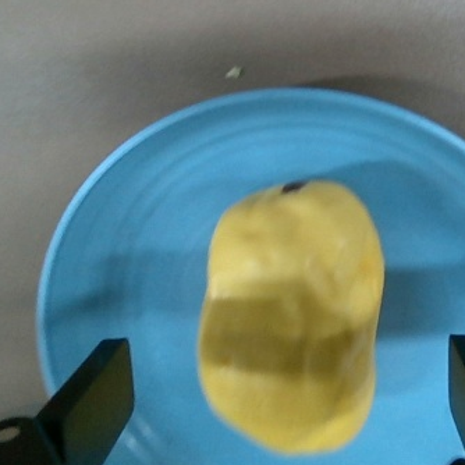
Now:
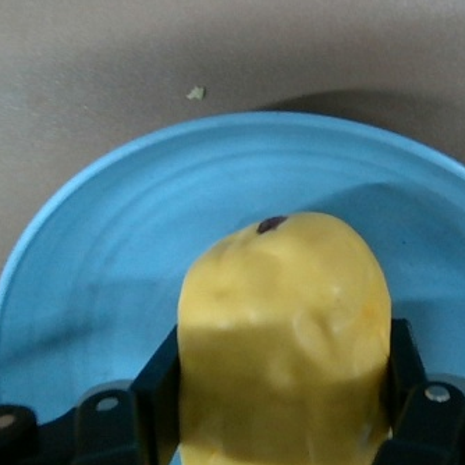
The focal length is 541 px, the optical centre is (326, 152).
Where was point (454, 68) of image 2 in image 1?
[455, 62]
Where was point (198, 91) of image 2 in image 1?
[236, 70]
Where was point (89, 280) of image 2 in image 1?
[131, 231]
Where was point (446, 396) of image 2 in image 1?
on the gripper
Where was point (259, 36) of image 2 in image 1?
[291, 27]
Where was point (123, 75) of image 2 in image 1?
[169, 54]
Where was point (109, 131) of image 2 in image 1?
[153, 102]
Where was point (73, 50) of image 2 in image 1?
[125, 30]
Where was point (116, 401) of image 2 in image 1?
on the gripper
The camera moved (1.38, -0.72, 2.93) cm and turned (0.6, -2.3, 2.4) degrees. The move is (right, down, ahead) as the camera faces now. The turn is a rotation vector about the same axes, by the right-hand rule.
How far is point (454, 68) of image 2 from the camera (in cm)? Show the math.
In image 1: (455, 62)
Lens distortion: small
With the camera's turn undone = (455, 62) rotated by (-0.6, 2.3, -2.4) degrees = (474, 61)
Disparity in x = 474 - 454 = 20 px
Pixels from centre = 474 - 326 = 148 px
Depth = (focal length × move right - pixels from centre × move ahead) / disparity = (541 × 1.38 - 148 × 2.93) / 20 = (746.58 - 433.64) / 20 = 312.94 / 20 = 15.6 cm
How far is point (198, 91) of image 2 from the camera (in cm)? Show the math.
In image 1: (236, 70)
Lens distortion: small
With the camera's turn undone = (236, 70) rotated by (-0.6, 2.3, -2.4) degrees = (255, 80)
Disparity in x = 255 - 198 = 57 px
Pixels from centre = 255 - 326 = -71 px
Depth = (focal length × move right - pixels from centre × move ahead) / disparity = (541 × 1.38 - (-71) × 2.93) / 57 = (746.58 - (-208.03)) / 57 = 954.61 / 57 = 16.7 cm
